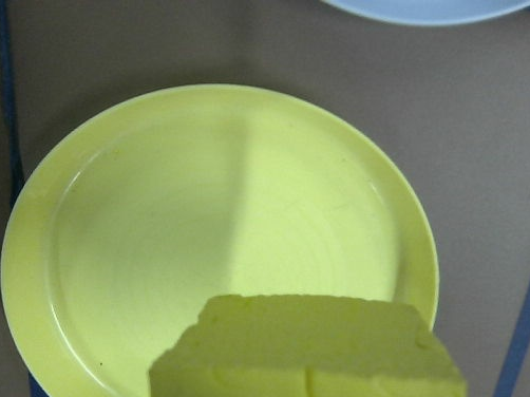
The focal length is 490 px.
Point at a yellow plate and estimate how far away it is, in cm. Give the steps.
Location: (191, 194)
Edge pixels: (15, 342), (387, 159)
Span in pixels = sqrt((387 - 15)^2 + (342 - 159)^2) = 415 px
Real span: about 21.3 cm
Depth = focal length * real span / span in pixels = 490 * 21.3 / 415 = 25.1 cm
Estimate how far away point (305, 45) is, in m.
0.22
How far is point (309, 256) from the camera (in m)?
0.26
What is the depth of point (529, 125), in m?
0.24
